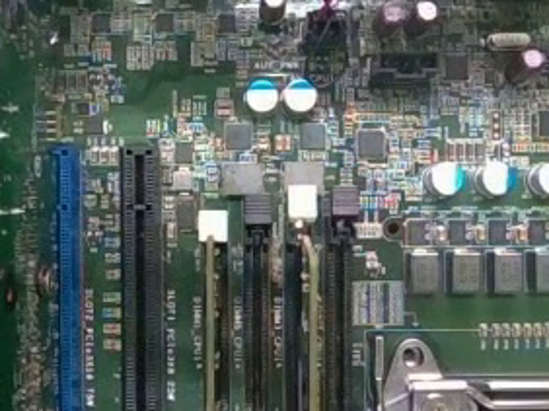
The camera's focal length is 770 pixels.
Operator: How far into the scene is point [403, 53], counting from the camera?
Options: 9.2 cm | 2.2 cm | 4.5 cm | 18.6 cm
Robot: 18.6 cm
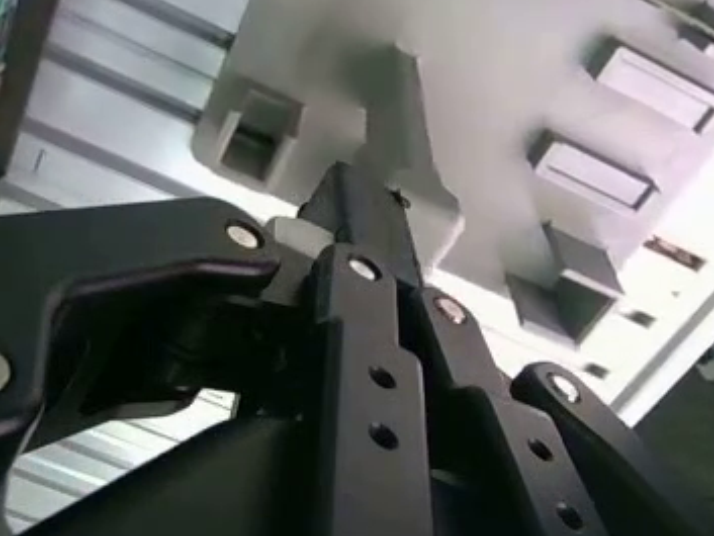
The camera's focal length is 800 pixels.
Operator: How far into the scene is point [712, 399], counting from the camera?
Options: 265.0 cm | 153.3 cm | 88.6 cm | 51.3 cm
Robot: 153.3 cm
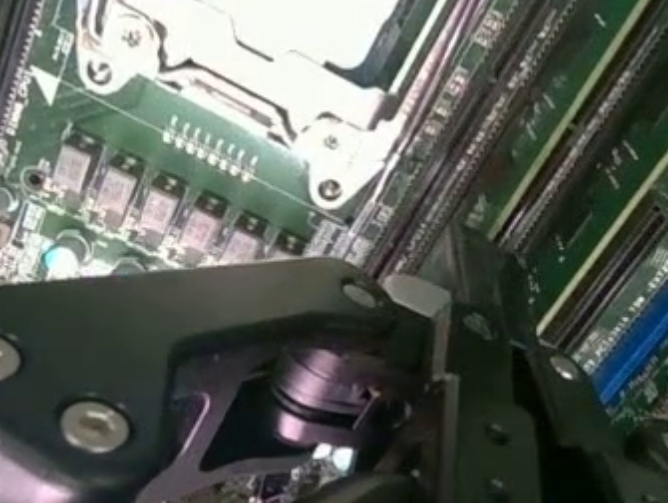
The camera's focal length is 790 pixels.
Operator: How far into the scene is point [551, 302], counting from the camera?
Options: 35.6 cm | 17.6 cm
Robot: 17.6 cm
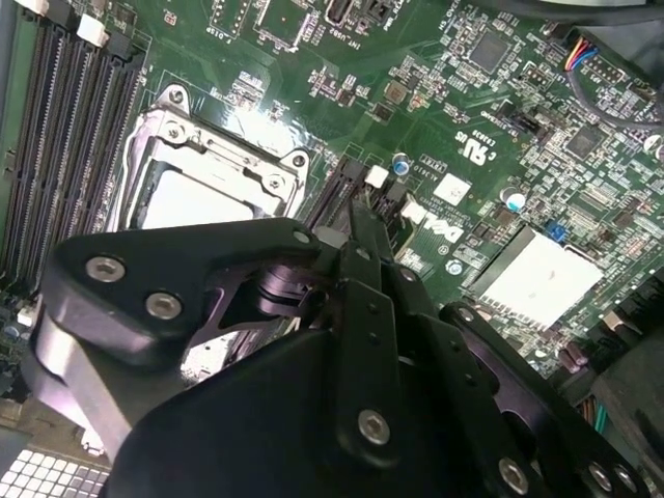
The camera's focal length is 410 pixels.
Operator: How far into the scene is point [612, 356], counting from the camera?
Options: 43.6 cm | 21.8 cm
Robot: 21.8 cm
